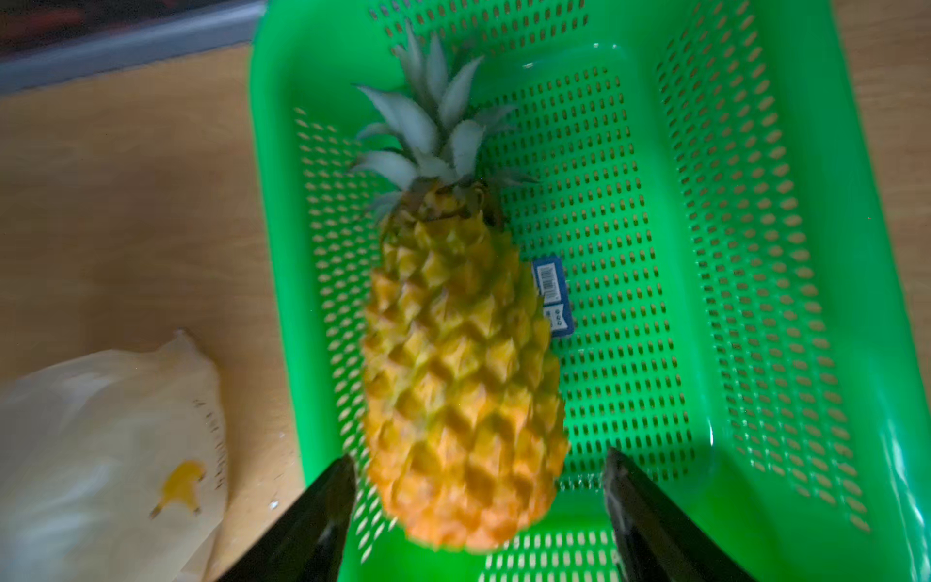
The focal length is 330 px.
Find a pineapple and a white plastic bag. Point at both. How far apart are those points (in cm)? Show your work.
Pineapple: at (463, 415), depth ≈ 13.9 cm
White plastic bag: at (114, 451), depth ≈ 20.7 cm
Offset across the image ≈ 22.9 cm
Depth offset = 20.7 - 13.9 = 6.8 cm
Straight-line distance = √(offset across the image² + depth offset²) = √(22.9² + 6.8²) = 23.9 cm
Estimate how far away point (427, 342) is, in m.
0.142
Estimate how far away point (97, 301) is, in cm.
32.5
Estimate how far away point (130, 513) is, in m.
0.206
